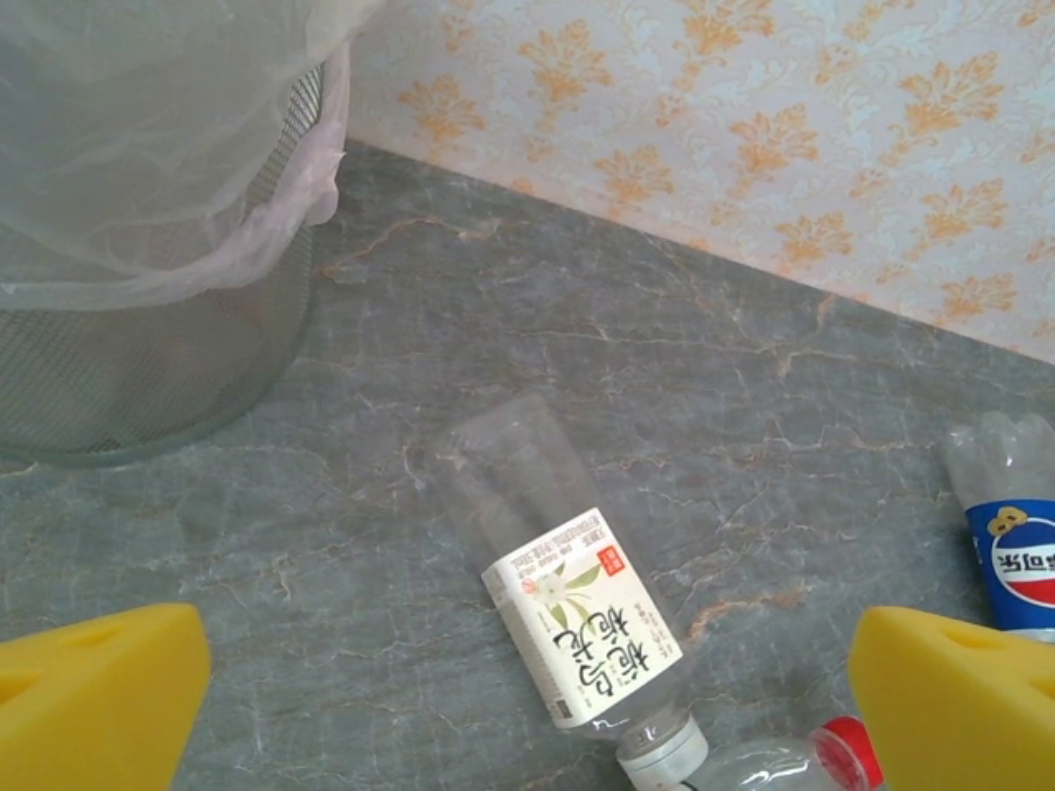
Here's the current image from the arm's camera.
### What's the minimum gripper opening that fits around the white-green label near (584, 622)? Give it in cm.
6.6 centimeters

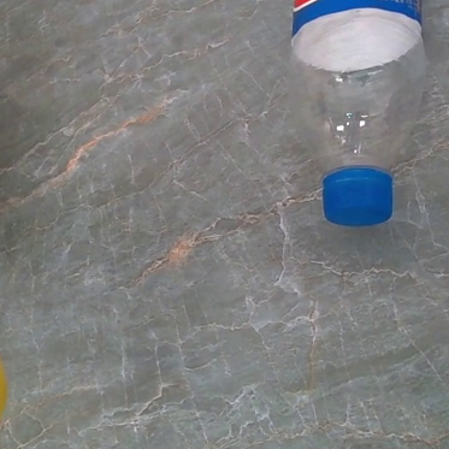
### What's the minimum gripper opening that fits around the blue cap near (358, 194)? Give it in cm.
3.0 centimeters

